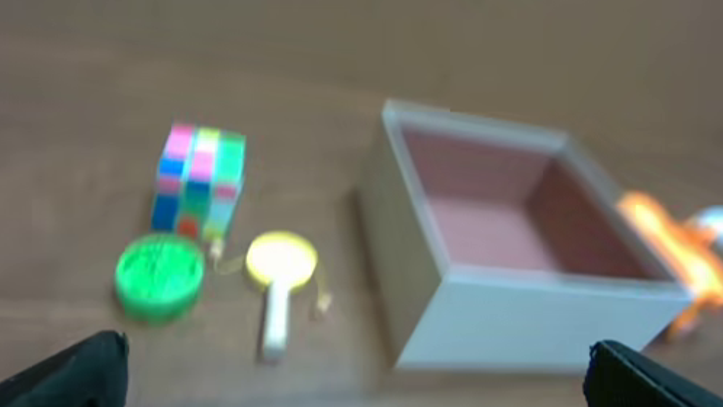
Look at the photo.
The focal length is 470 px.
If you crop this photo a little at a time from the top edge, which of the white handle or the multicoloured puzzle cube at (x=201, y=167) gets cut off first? The multicoloured puzzle cube
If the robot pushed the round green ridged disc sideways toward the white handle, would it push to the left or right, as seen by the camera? Right
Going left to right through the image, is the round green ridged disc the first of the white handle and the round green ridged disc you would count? Yes
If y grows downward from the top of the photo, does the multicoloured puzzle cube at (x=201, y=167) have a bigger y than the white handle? No
